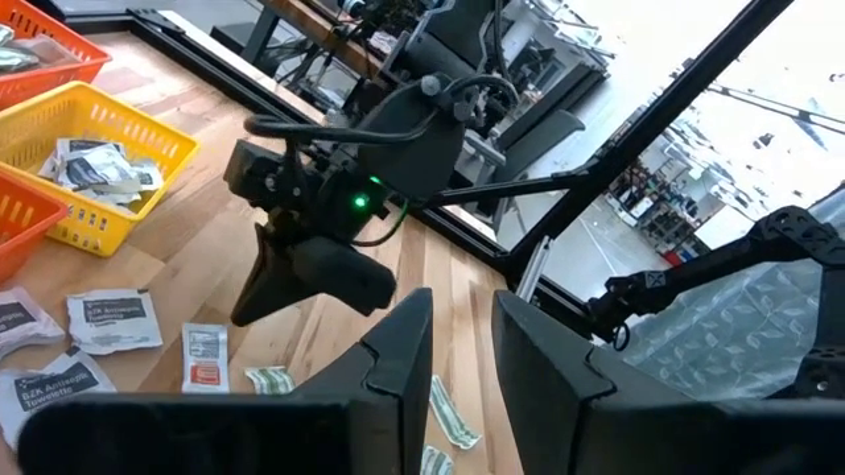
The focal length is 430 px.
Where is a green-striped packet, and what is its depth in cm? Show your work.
Position in the image: (271, 380)
Edge pixels: (251, 380), (292, 380)
Size in the image = 292 - 251 = 41 px
Real size ≈ 3.2 cm
Depth = focal length · real size / size in the image = 430 · 3.2 / 41 = 33.6 cm
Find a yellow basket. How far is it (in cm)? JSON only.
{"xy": [74, 112], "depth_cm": 39.0}
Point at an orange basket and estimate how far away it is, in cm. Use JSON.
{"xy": [24, 85], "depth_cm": 35.1}
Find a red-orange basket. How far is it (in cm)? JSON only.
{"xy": [33, 211], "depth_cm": 28.1}
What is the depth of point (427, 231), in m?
0.761
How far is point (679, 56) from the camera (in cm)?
412.2
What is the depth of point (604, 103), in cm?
447.2
